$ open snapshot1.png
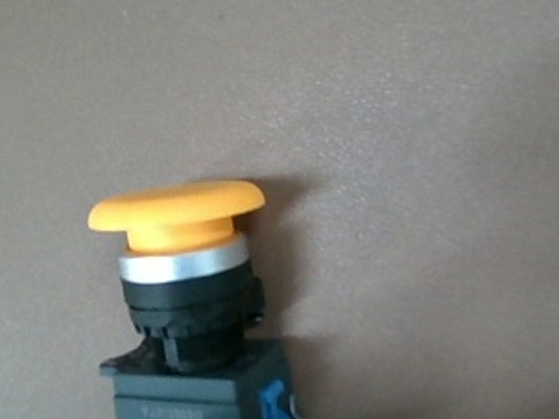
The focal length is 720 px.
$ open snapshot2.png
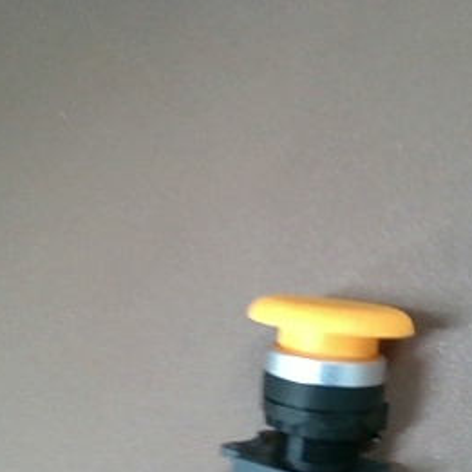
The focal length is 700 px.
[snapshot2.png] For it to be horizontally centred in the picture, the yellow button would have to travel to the left.
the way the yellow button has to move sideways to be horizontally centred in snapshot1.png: right.
